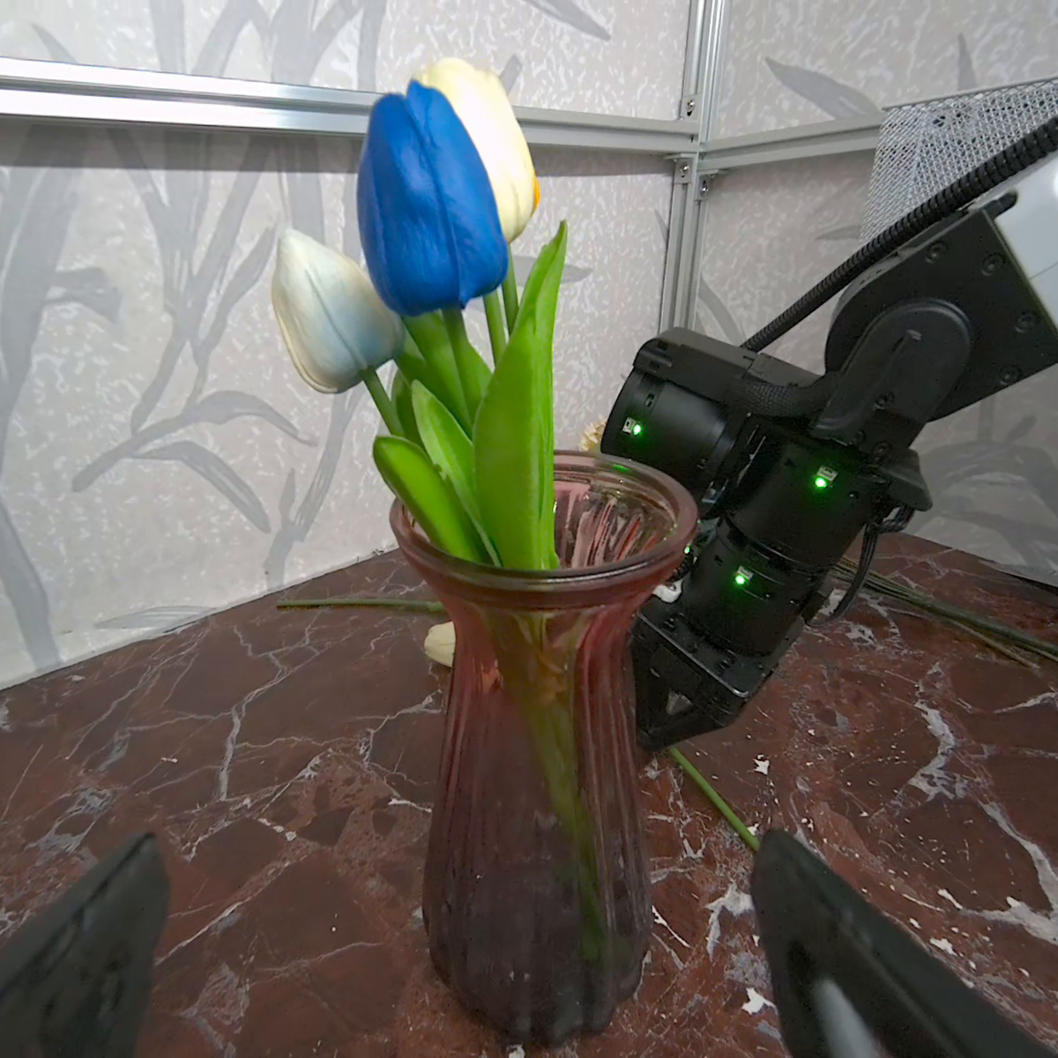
Q: If the robot collected items in top-down order as shown in the photo, which of the blue tulip @ [435, 248] or the vase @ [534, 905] would be collected later?
A: the vase
Q: Suppose the camera were aimed squarely at the white tulip @ [340, 328]. Which way, left or right, should it pan to center the vase?
A: right
Q: After a quarter turn clockwise of the image, which of the white tulip @ [340, 328] or the vase lies closer to the right edge?
A: the white tulip
Q: After rotating this photo by 360 degrees, is the white tulip @ [340, 328] to the right or left of the vase?
A: left
